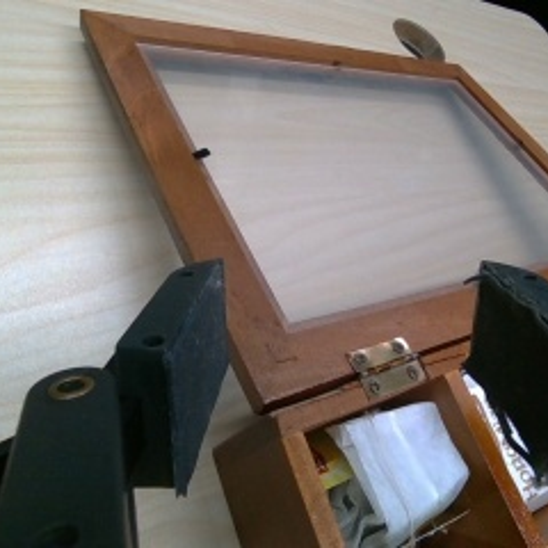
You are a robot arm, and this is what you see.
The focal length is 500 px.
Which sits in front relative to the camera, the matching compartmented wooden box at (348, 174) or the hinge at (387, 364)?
The hinge.
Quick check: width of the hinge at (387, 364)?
0.6 inches.
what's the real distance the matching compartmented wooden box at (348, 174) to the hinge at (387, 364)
5.5 inches.
